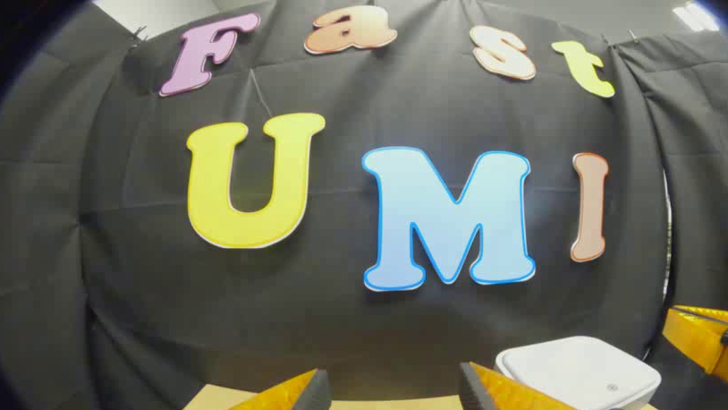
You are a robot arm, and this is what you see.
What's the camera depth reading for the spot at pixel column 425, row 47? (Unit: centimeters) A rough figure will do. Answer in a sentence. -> The camera is 63 centimeters from the spot at pixel column 425, row 47.
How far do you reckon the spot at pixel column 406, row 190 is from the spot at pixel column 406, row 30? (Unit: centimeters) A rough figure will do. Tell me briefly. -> Roughly 50 centimeters in a straight line.
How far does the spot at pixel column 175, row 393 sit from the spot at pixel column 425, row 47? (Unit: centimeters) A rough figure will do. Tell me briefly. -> About 134 centimeters apart.
